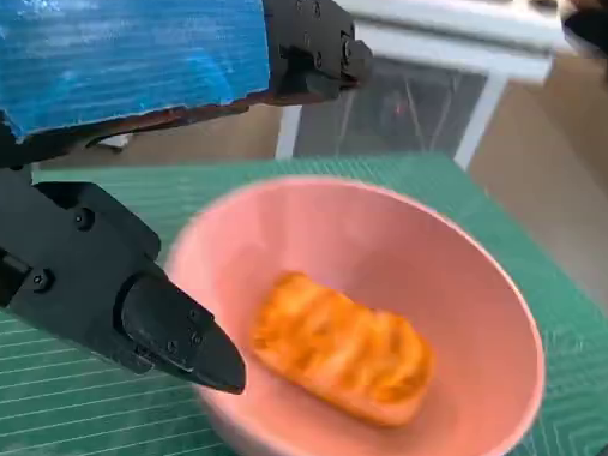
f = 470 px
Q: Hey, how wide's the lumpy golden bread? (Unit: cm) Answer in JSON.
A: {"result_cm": 5.8}
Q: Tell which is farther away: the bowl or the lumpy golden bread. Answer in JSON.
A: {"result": "bowl"}
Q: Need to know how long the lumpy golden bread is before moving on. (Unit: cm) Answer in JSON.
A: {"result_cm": 10.5}
